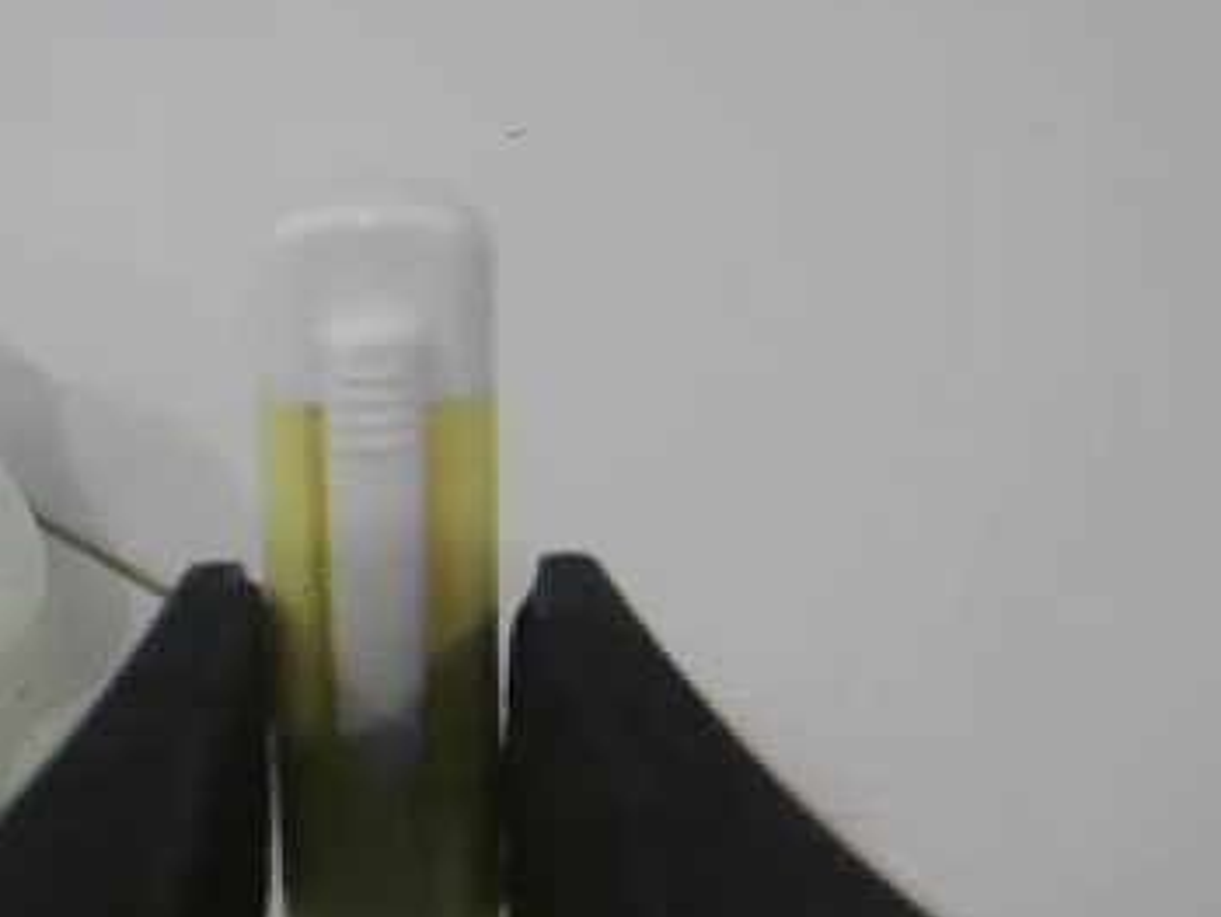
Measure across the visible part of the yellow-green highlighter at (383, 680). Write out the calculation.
Actual size ≈ 1.4 cm
Edges: (281, 682), (497, 678)
Apparent size = √((497 - 281)² + (682 - 678)²) = 216 px
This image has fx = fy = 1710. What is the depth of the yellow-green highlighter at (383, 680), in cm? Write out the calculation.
Distance = focal length · actual size / apparent size = 1710 · 1.4 / 216 = 11.1 cm
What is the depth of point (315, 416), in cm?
10.6
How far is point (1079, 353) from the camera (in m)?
0.371
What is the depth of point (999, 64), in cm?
46.2
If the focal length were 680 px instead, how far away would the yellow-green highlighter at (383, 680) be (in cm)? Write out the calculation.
Distance = focal length · actual size / apparent size = 680 · 1.4 / 216 = 4.4 cm
